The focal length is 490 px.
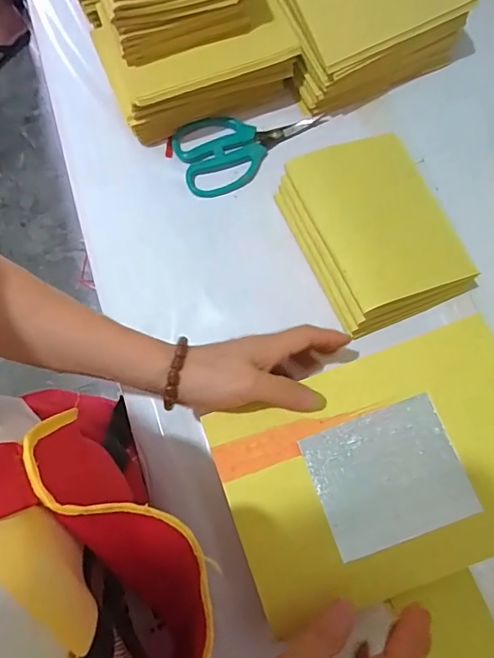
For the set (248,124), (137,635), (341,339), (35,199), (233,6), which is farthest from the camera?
(35,199)

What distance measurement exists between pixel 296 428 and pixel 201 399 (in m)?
0.077

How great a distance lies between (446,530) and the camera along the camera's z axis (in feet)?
1.103

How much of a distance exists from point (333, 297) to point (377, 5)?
1.229 ft

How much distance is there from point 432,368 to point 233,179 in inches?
10.40

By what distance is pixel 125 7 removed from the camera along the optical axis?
0.390 m

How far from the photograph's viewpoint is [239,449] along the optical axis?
356 millimetres

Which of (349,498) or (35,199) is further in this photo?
(35,199)

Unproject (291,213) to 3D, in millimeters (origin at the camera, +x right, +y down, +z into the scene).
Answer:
(41, -105, 441)

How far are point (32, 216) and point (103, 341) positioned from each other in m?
1.402

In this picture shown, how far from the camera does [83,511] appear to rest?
185 millimetres

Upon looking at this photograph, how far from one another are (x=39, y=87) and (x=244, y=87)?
1488 millimetres

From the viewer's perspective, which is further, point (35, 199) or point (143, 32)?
point (35, 199)

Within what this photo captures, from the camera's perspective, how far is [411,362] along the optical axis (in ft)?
1.200

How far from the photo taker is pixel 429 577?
33.0 cm

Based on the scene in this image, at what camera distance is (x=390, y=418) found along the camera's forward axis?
1.185 feet

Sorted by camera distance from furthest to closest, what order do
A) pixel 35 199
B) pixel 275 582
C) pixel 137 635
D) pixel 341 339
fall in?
pixel 35 199
pixel 341 339
pixel 275 582
pixel 137 635

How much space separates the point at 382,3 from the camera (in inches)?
21.76

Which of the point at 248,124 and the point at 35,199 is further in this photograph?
the point at 35,199

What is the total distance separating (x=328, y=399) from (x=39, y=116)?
5.328 feet

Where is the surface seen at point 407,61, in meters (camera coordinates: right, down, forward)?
(0.161, -0.269, 0.488)

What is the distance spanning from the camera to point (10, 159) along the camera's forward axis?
5.120ft

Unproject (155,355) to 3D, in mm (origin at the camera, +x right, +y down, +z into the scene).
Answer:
(-61, 18, 327)
